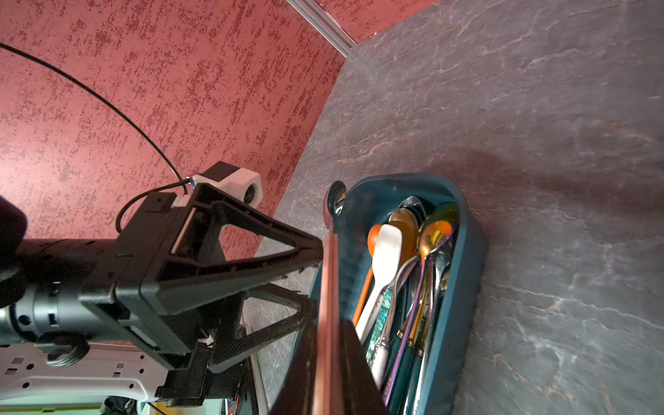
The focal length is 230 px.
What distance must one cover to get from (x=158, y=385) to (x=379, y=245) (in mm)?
388

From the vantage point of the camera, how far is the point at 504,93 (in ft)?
0.816

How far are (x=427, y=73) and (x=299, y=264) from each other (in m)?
0.362

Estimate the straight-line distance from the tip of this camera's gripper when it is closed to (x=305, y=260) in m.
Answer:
0.042

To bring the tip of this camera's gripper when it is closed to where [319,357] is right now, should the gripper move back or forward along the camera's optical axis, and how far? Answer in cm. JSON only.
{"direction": "back", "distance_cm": 2.1}

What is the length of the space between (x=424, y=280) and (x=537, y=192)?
116mm

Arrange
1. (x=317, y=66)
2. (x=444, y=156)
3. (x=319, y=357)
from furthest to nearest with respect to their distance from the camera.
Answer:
(x=317, y=66)
(x=444, y=156)
(x=319, y=357)

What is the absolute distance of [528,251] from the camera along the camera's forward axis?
7.31 inches

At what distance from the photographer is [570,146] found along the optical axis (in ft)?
0.618

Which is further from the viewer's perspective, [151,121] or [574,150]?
[151,121]

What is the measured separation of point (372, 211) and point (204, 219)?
0.223 m

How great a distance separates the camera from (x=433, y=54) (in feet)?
1.195

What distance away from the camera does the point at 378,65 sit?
49.2 centimetres

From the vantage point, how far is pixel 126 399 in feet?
1.087

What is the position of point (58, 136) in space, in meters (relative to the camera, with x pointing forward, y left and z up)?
(0.492, 0.571, 0.132)

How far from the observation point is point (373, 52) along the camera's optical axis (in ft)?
1.750

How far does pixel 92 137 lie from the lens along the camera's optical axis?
0.515 metres

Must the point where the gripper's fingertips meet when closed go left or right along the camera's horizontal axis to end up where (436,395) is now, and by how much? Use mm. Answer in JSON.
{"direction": "right", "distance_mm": 74}

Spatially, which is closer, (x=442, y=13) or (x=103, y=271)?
(x=103, y=271)

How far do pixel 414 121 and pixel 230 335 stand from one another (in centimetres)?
33.3

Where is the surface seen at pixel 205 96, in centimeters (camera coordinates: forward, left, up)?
(58.1, 30.3, 24.8)

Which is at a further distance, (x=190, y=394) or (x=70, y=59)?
(x=70, y=59)

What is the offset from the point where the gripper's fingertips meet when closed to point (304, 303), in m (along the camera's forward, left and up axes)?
(0.089, 0.019, -0.023)

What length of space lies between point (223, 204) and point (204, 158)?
563mm

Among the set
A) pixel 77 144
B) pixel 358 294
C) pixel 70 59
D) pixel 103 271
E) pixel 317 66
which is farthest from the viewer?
pixel 317 66

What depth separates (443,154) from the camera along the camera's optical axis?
283 mm

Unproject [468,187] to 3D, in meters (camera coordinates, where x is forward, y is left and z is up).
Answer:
(0.244, -0.147, 0.015)
